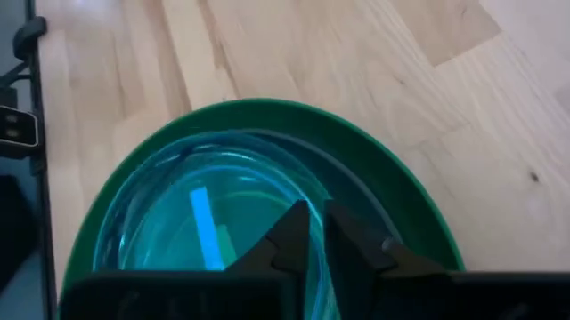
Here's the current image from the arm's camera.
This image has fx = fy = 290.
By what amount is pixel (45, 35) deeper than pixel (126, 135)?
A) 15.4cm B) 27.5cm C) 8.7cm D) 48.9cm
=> C) 8.7cm
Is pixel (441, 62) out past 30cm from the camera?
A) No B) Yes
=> A) No
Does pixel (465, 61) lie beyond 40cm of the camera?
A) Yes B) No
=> B) No
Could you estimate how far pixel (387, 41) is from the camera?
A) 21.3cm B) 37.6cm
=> A) 21.3cm
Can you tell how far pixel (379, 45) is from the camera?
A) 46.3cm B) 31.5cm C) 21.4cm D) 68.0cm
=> C) 21.4cm
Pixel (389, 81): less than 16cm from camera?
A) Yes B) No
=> B) No
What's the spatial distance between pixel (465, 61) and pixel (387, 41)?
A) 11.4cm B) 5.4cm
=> B) 5.4cm
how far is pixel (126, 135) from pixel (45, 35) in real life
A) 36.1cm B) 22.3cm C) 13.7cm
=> B) 22.3cm
